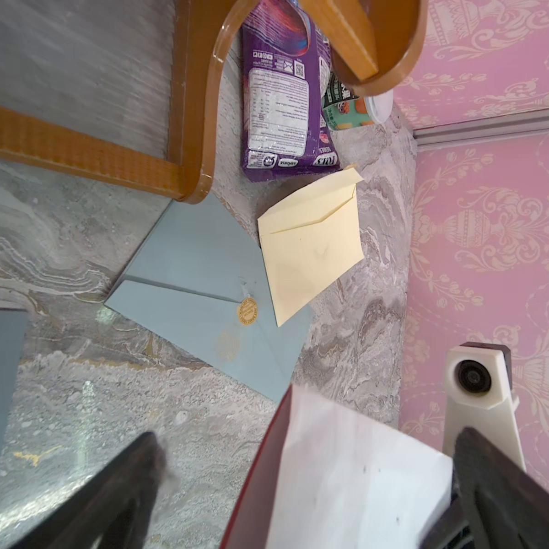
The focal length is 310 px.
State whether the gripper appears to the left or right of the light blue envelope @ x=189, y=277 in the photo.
Right
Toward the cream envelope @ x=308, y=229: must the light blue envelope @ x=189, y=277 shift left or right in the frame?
Right
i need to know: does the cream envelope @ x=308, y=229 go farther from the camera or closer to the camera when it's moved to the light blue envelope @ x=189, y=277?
Closer
